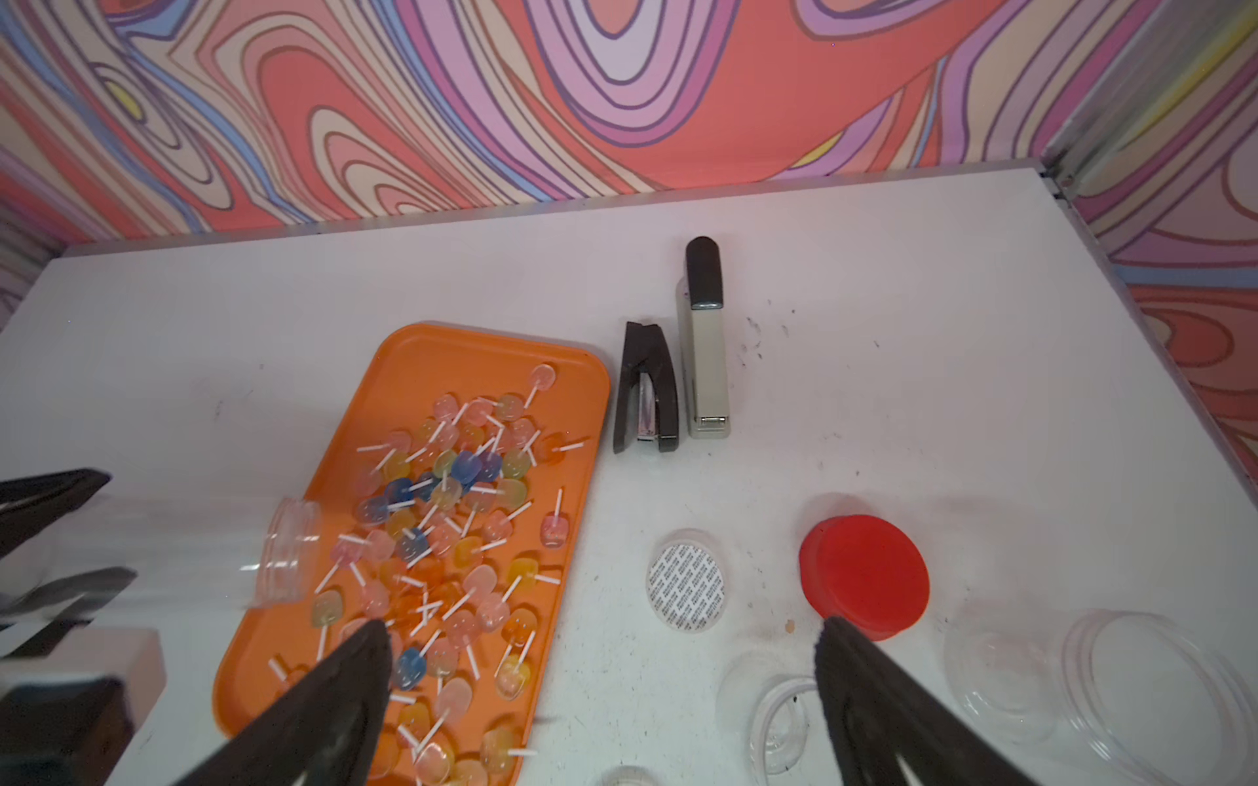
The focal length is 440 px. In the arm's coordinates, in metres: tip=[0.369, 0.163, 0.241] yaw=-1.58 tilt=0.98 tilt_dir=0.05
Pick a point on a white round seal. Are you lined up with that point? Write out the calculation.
White round seal: pixel (685, 578)
Where the gripper would land if it went straight down: (639, 654)
Gap right in the image ≈ 0.033 m
Gap up in the image ≈ 0.043 m
Image right, in the arm's axes = (cos(yaw), sin(yaw)) = (cos(-1.58), sin(-1.58)) = (-0.009, -1.000)
Image up, in the arm's axes = (-sin(yaw), cos(yaw)) = (1.000, -0.009)
Move = gap right × image right + gap up × image up = 0.033 × (-0.009, -1.000) + 0.043 × (1.000, -0.009) = (0.043, -0.033) m
New position = tip + move = (0.369, 0.163) + (0.043, -0.033) = (0.412, 0.130) m
Distance to move = √(0.043² + (-0.033)²) = 0.054 m
Lined up (within 0.02 m)? 0.054 ≥ 0.02, so no
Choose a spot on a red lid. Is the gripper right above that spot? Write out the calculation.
Red lid: pixel (865, 578)
Where the gripper would land if it went straight down: (639, 654)
Gap right in the image ≈ 0.142 m
Gap up in the image ≈ 0.039 m
Image right, in the arm's axes = (cos(yaw), sin(yaw)) = (cos(-1.58), sin(-1.58)) = (-0.009, -1.000)
Image up, in the arm's axes = (-sin(yaw), cos(yaw)) = (1.000, -0.009)
Move = gap right × image right + gap up × image up = 0.142 × (-0.009, -1.000) + 0.039 × (1.000, -0.009) = (0.038, -0.142) m
New position = tip + move = (0.369, 0.163) + (0.038, -0.142) = (0.407, 0.021) m
Distance to move = √(0.038² + (-0.142)²) = 0.147 m
Lined up (within 0.02 m)? 0.147 ≥ 0.02, so no
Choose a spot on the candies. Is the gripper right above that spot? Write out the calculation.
Candies: pixel (441, 543)
Where the gripper would land if it went straight down: (639, 654)
Gap right in the image ≈ -0.147 m
Gap up in the image ≈ 0.067 m
Image right, in the arm's axes = (cos(yaw), sin(yaw)) = (cos(-1.58), sin(-1.58)) = (-0.009, -1.000)
Image up, in the arm's axes = (-sin(yaw), cos(yaw)) = (1.000, -0.009)
Move = gap right × image right + gap up × image up = -0.147 × (-0.009, -1.000) + 0.067 × (1.000, -0.009) = (0.068, 0.146) m
New position = tip + move = (0.369, 0.163) + (0.068, 0.146) = (0.437, 0.309) m
Distance to move = √(0.068² + 0.146²) = 0.161 m
Lined up (within 0.02 m)? 0.161 ≥ 0.02, so no
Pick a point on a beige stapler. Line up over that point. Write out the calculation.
Beige stapler: pixel (703, 354)
Where the gripper would land if it went straight down: (639, 654)
Gap right in the image ≈ 0.054 m
Gap up in the image ≈ 0.188 m
Image right, in the arm's axes = (cos(yaw), sin(yaw)) = (cos(-1.58), sin(-1.58)) = (-0.009, -1.000)
Image up, in the arm's axes = (-sin(yaw), cos(yaw)) = (1.000, -0.009)
Move = gap right × image right + gap up × image up = 0.054 × (-0.009, -1.000) + 0.188 × (1.000, -0.009) = (0.188, -0.056) m
New position = tip + move = (0.369, 0.163) + (0.188, -0.056) = (0.557, 0.107) m
Distance to move = √(0.188² + (-0.056)²) = 0.196 m
Already lined up (within 0.02 m)? 0.196 ≥ 0.02, so no
